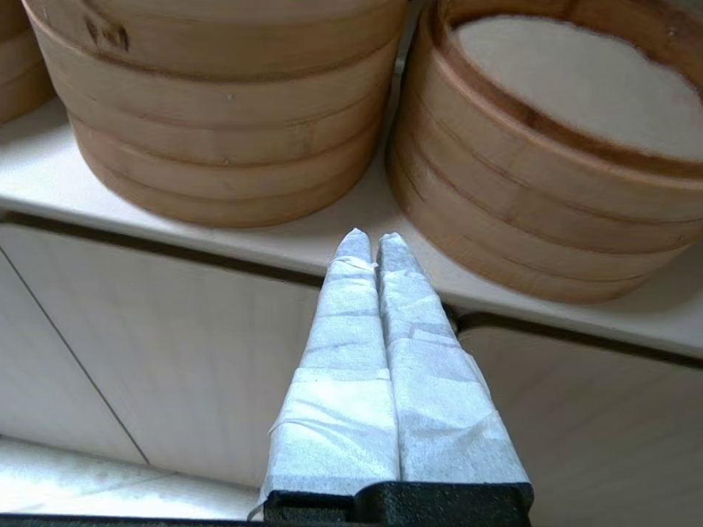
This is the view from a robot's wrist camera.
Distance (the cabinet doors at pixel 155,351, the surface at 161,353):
0.7 cm
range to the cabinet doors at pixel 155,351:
54.8 cm
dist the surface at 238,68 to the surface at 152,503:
105.9 cm
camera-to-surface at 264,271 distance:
39.6 cm
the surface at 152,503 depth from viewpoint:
102.2 cm
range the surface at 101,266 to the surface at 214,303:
10.4 cm
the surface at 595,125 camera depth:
36.7 cm
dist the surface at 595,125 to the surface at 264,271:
28.1 cm
